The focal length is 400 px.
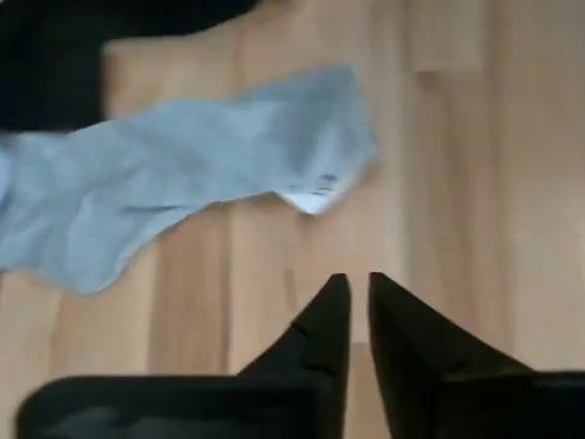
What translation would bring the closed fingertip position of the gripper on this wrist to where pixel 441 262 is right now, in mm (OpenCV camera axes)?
(54, 3, 83)

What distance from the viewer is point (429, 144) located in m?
0.20

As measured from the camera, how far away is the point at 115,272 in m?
0.22

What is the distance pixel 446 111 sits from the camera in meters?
0.20

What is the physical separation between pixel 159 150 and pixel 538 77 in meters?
0.21

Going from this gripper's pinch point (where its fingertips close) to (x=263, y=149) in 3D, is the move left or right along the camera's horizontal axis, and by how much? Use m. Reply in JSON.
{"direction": "left", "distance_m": 0.033}

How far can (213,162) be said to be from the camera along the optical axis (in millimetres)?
204

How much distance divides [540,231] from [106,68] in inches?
10.25

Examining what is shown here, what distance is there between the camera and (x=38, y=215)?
0.755ft

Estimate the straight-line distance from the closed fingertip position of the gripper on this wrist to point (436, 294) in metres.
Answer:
0.10

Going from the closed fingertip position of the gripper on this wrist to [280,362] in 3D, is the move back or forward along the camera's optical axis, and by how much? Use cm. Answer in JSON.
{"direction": "back", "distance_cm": 4.8}

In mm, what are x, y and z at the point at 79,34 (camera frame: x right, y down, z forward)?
(-126, -110, 246)

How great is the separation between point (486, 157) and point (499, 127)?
1.8 centimetres

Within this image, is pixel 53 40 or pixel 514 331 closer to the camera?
pixel 514 331

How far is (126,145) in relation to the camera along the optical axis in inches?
9.04

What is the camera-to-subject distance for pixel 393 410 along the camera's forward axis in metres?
0.08

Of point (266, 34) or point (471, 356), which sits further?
point (266, 34)

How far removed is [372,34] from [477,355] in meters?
0.20

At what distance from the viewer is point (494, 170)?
7.66 inches

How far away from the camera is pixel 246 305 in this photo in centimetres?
20.5

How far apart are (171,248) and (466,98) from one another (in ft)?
0.58

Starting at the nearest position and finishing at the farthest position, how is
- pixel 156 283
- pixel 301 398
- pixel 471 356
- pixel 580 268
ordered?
pixel 301 398, pixel 471 356, pixel 580 268, pixel 156 283

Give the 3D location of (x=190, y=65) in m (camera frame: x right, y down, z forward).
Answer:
(-0.059, -0.090, 0.237)

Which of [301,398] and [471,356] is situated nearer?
[301,398]

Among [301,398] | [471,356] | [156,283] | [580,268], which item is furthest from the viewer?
[156,283]

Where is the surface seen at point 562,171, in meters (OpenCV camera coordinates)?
(0.137, -0.024, 0.188)

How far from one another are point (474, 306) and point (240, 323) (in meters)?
0.12
